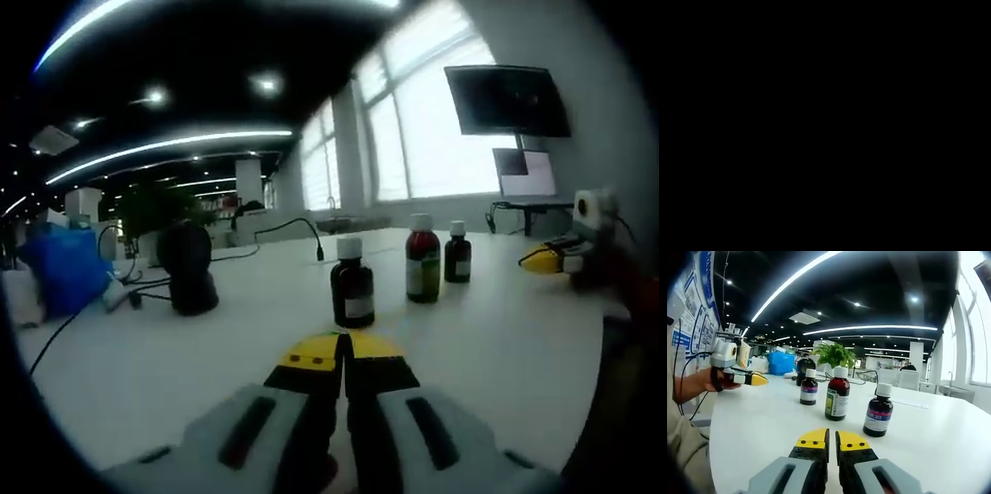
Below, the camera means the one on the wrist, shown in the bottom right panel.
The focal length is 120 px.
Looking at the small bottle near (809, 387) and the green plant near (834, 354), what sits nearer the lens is the small bottle.
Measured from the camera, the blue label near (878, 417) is 0.18 metres away.
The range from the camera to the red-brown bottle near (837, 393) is 0.24 metres.
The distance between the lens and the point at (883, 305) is 2.71 metres.
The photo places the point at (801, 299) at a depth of 3.11 metres.
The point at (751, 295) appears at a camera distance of 2.65 metres.
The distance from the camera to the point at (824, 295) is 2.80 metres.
